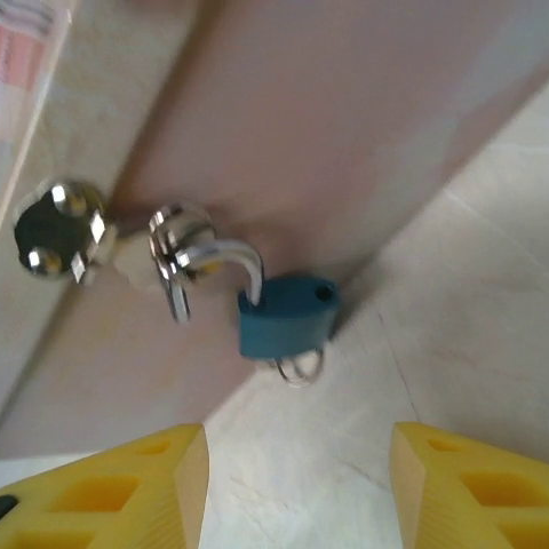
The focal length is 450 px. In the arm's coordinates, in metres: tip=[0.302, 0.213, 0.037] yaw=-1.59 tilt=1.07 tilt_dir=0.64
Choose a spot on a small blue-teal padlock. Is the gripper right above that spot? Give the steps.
Small blue-teal padlock: pixel (286, 319)
Going straight down, the gripper lands at: (383, 440)
Gap right in the image ~ -0.010 m
Gap up in the image ~ 0.029 m
Image right, in the arm's axes = (cos(yaw), sin(yaw)) = (cos(-1.59), sin(-1.59)) = (-0.019, -1.000)
Image up, in the arm's axes = (-sin(yaw), cos(yaw)) = (1.000, -0.019)
Move = gap right * image right + gap up * image up = -0.010 * (-0.019, -1.000) + 0.029 * (1.000, -0.019) = (0.029, 0.009) m
Goal = tip + move = (0.302, 0.213) + (0.029, 0.009) = (0.331, 0.222) m
Length of the move = sqrt(0.029**2 + 0.009**2) = 0.030 m
Lined up (within 0.02 m)? 0.030 >= 0.02, so no
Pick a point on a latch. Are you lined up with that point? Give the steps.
Latch: pixel (176, 235)
Going straight down, the gripper lands at: (383, 440)
Gap right in the image ~ 0.002 m
Gap up in the image ~ 0.038 m
Image right, in the arm's axes = (cos(yaw), sin(yaw)) = (cos(-1.59), sin(-1.59)) = (-0.019, -1.000)
Image up, in the arm's axes = (-sin(yaw), cos(yaw)) = (1.000, -0.019)
Move = gap right * image right + gap up * image up = 0.002 * (-0.019, -1.000) + 0.038 * (1.000, -0.019) = (0.038, -0.003) m
Goal = tip + move = (0.302, 0.213) + (0.038, -0.003) = (0.340, 0.210) m
Length of the move = sqrt(0.038**2 + (-0.003)**2) = 0.038 m
Lined up (within 0.02 m)? 0.038 >= 0.02, so no
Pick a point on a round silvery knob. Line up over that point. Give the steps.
Round silvery knob: pixel (60, 227)
Going straight down, the gripper lands at: (383, 440)
Gap right in the image ~ -0.004 m
Gap up in the image ~ 0.036 m
Image right, in the arm's axes = (cos(yaw), sin(yaw)) = (cos(-1.59), sin(-1.59)) = (-0.019, -1.000)
Image up, in the arm's axes = (-sin(yaw), cos(yaw)) = (1.000, -0.019)
Move = gap right * image right + gap up * image up = -0.004 * (-0.019, -1.000) + 0.036 * (1.000, -0.019) = (0.036, 0.003) m
Goal = tip + move = (0.302, 0.213) + (0.036, 0.003) = (0.338, 0.216) m
Length of the move = sqrt(0.036**2 + 0.003**2) = 0.036 m
Already lined up (within 0.02 m)? 0.036 >= 0.02, so no
